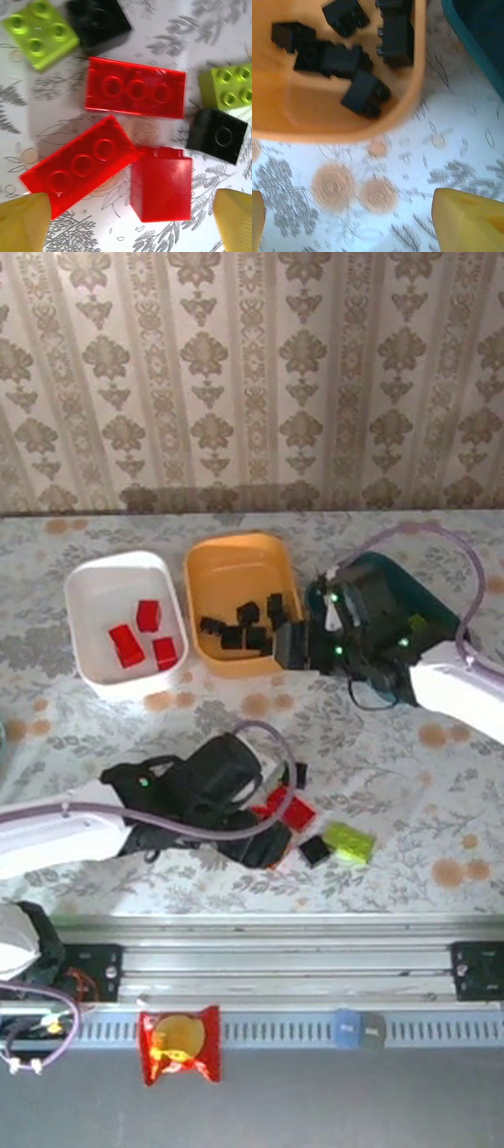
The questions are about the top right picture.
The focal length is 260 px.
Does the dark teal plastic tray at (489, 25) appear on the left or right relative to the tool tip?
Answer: Right.
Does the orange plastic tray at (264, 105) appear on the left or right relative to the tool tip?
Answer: Left.
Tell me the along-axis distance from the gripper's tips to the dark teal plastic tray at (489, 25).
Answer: About 0.131 m.
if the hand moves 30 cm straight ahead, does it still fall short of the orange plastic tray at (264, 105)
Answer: No.
